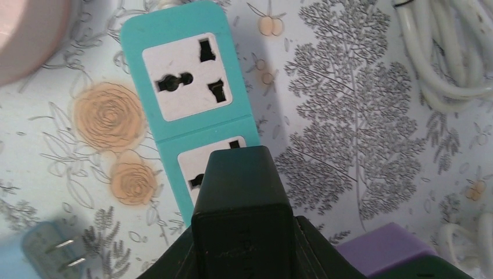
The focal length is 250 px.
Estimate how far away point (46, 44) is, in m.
0.122
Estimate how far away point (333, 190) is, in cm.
16.9
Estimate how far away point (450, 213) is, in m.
0.187
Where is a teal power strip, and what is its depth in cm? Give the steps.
Location: (177, 40)
Edges: (149, 125), (246, 93)
Size in the image = √((246 - 149)² + (125 - 93)²) = 102 px
Real size ≈ 4.8 cm
Depth = focal length · real size / size in the image = 250 · 4.8 / 102 = 11.8 cm
